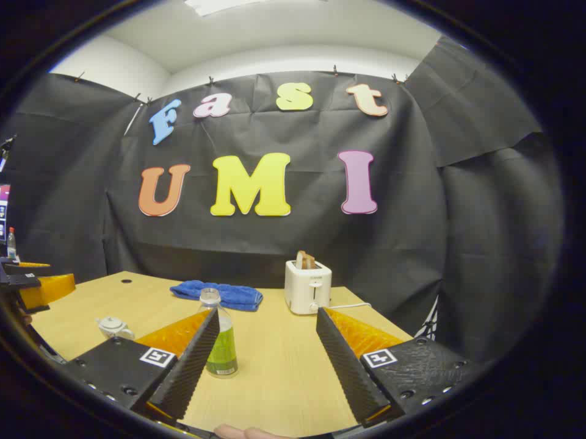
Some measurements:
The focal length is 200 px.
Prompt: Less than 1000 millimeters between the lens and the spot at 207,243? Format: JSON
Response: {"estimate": true}

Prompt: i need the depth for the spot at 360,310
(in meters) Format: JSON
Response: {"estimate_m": 0.546}

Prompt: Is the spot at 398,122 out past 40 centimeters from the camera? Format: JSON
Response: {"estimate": true}

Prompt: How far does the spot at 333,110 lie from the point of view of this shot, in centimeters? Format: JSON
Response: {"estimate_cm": 92.4}

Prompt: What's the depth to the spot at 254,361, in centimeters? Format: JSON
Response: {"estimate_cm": 29.1}

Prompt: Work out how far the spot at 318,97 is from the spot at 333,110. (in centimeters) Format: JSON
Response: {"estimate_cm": 15.1}

